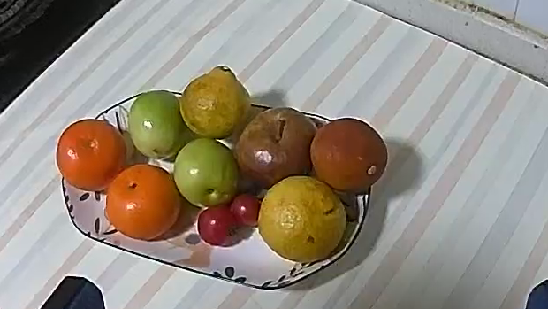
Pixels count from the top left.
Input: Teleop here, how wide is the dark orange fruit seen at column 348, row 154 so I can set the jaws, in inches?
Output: 2.2 in
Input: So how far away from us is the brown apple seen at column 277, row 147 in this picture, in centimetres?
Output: 41.2 cm
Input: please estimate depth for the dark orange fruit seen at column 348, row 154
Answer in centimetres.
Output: 38.5 cm
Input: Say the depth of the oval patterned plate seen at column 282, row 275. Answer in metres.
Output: 0.396 m
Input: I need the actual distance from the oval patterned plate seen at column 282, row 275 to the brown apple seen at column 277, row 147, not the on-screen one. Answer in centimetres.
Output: 9.6 cm
